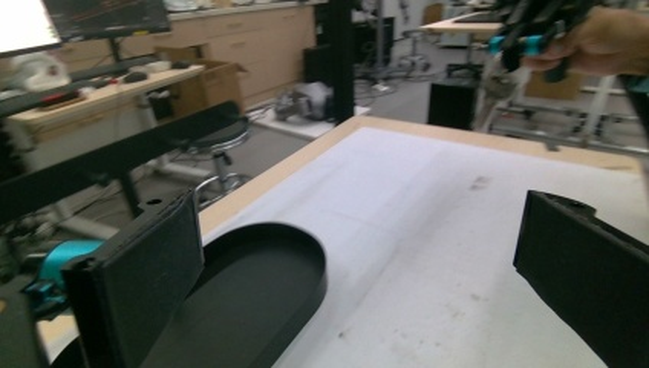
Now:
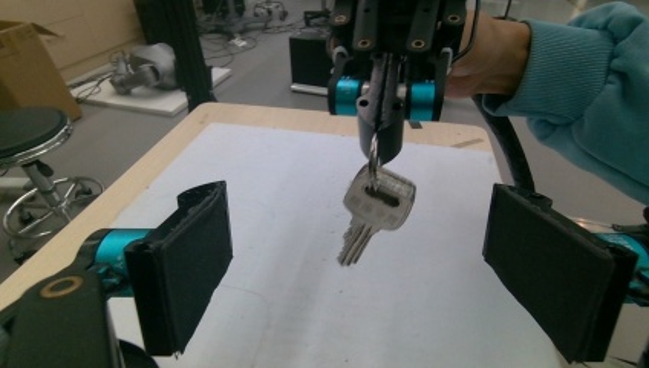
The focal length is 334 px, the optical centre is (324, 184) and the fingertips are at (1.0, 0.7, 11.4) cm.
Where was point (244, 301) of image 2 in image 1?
[380, 234]
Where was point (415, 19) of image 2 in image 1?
[546, 7]
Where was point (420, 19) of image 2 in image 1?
[549, 7]
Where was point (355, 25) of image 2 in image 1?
[512, 14]
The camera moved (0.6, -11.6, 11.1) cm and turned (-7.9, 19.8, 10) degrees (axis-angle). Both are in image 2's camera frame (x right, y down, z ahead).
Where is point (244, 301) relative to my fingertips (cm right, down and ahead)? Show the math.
Match in image 1: (380, 234)
Lens distortion: small
Corrected for the turn = (380, 234) rotated by (7.9, -19.8, -10) degrees = (268, 187)
Parallax in y = 187 − 301 = -114 px
Pixels from centre = 187 − 184 = 3 px
Depth = (focal length × move down − pixels from centre × move ahead) / parallax = (334 × (-11.6) − 3 × 11.1) / (-114) = (-3874.4 − 33.3) / (-114) = -3907.7 / (-114) = 34.3 cm
Right of the camera ≈ -8.3 cm
Down from the camera ≈ 12.1 cm
From the fingertips = (right, down, depth) − fingertips = (-8.3, 12.1, 34.3) − (1.0, 0.7, 11.4) = (-9.3, 11.4, 22.9) cm
Between the fingers? no
